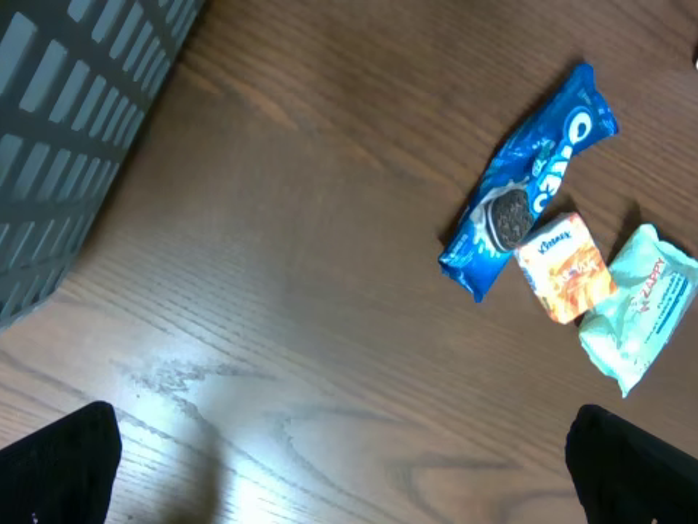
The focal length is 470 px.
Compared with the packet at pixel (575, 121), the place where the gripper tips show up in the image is lower.
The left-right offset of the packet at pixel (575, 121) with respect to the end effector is 17.1 cm right.
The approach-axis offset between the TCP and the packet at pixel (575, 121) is 28.2 cm.
